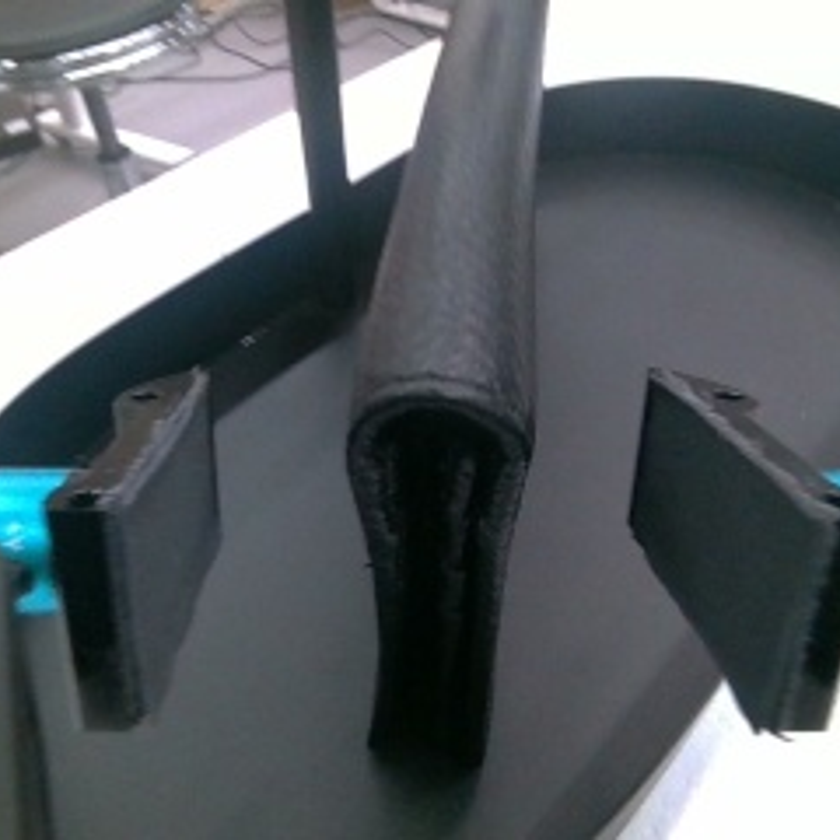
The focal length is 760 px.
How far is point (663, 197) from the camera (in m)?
0.265
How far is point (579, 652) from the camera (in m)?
0.153
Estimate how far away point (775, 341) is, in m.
0.209
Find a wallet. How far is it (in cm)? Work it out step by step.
Location: (449, 421)
Edge pixels: (356, 383), (535, 387)
Size in the image = √((535 − 356)² + (387 − 383)²) = 179 px
Real size ≈ 1.8 cm
Depth = focal length × real size ÷ size in the image = 760 × 1.8 ÷ 179 = 7.6 cm
